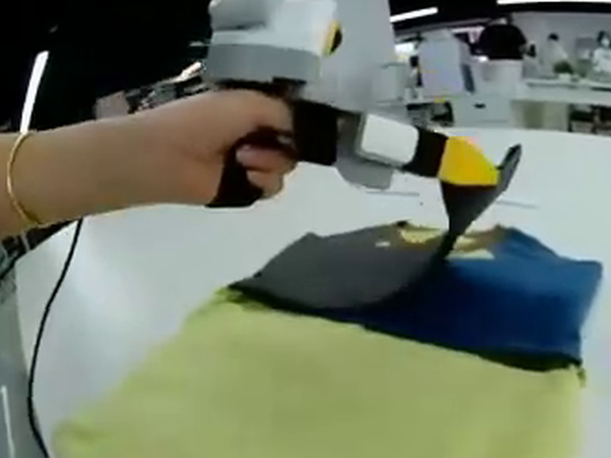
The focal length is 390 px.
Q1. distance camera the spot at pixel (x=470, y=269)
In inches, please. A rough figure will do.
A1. around 13 in

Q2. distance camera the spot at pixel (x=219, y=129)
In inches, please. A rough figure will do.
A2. around 8 in

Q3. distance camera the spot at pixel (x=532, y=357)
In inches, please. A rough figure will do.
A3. around 8 in

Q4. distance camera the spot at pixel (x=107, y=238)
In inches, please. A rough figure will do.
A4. around 37 in

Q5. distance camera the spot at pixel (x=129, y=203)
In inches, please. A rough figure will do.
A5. around 8 in

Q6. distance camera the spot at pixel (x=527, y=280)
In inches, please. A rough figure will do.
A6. around 11 in

